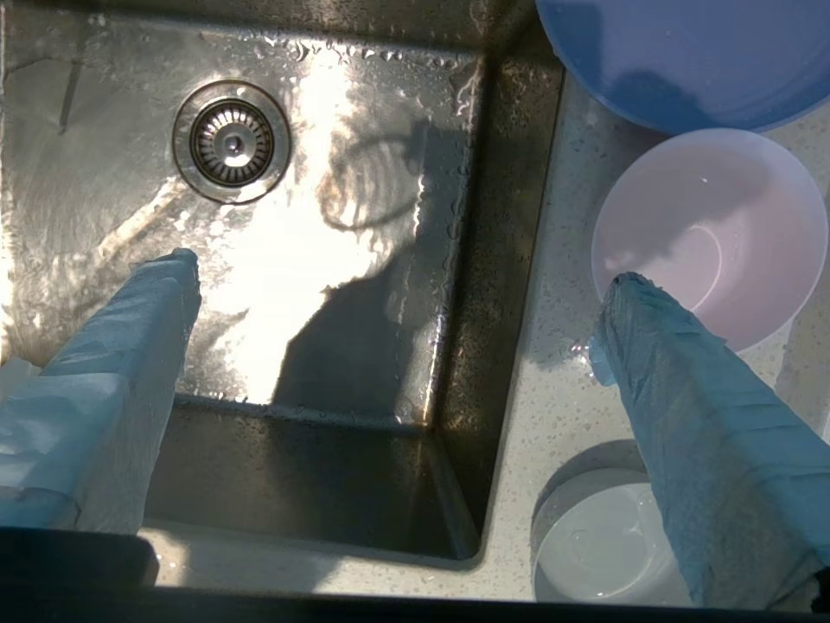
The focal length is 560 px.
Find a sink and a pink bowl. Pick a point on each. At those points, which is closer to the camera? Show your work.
Sink: pixel (225, 285), depth ≈ 57.3 cm
Pink bowl: pixel (712, 238), depth ≈ 32.7 cm
Compare the depths: 32.7 < 57.3
Closer: pink bowl
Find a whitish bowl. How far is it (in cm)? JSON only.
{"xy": [592, 541], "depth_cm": 36.0}
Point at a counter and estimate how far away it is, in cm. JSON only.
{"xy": [554, 364], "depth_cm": 34.7}
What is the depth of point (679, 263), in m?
0.331
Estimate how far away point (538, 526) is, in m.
0.340
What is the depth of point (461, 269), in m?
0.540
